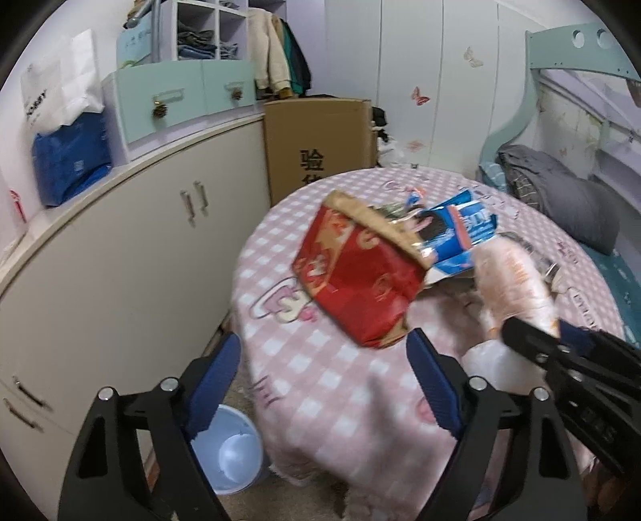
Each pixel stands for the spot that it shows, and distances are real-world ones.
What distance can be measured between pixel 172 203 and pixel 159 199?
5.3 centimetres

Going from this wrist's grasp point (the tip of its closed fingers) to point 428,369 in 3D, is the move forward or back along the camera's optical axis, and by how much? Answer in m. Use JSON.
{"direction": "back", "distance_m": 0.044}

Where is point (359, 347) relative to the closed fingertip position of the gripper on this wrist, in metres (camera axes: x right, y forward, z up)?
(0.027, 0.039, -0.023)

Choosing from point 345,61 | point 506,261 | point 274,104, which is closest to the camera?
point 506,261

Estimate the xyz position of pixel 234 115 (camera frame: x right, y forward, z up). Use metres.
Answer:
(-0.388, 0.893, 0.676)

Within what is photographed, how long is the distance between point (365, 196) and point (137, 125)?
0.678 meters

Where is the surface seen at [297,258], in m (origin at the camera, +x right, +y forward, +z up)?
(-0.023, 0.226, 0.009)

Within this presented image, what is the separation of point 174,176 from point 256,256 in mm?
540

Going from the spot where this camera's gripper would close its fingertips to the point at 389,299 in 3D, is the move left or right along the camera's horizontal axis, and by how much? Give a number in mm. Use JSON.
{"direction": "right", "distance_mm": 48}

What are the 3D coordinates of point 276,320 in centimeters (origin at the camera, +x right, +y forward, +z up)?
(-3.6, 19.0, -4.1)

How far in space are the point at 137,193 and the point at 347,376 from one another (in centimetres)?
62.5

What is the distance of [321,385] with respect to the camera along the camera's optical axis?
0.486 ft

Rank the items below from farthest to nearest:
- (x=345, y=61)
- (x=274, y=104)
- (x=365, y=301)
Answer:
(x=345, y=61), (x=274, y=104), (x=365, y=301)

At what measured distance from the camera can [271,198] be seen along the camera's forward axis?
1.203 m

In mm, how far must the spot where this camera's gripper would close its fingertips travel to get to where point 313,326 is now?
56

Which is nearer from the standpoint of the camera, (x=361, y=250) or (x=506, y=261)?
(x=506, y=261)

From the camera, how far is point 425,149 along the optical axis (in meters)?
1.458

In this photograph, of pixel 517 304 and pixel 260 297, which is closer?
pixel 517 304

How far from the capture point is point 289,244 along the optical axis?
0.881 feet

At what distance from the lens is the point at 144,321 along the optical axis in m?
0.548

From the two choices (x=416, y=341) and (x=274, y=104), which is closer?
(x=416, y=341)

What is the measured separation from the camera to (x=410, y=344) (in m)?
0.109

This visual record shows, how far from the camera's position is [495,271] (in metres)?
0.131

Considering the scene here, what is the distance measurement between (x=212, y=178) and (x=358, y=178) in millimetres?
570

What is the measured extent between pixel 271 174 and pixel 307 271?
102.5 centimetres

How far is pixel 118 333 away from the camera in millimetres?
453

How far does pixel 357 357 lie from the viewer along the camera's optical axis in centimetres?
16.4
